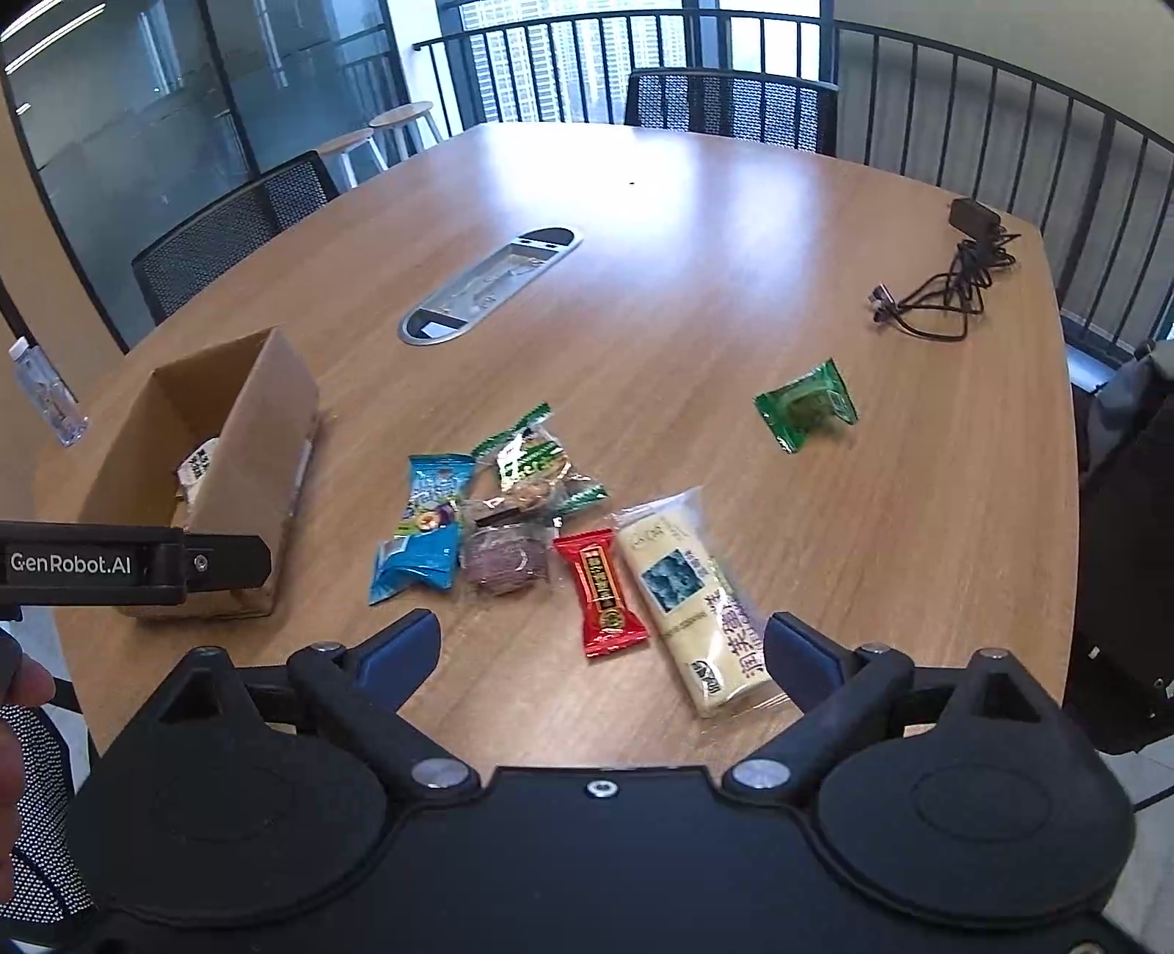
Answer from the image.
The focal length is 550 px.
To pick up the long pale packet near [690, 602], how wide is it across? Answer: 4.2 cm
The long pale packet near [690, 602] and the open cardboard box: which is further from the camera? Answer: the open cardboard box
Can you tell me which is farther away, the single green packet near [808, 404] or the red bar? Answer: the single green packet
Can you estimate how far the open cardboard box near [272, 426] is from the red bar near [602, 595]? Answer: 25.4 cm
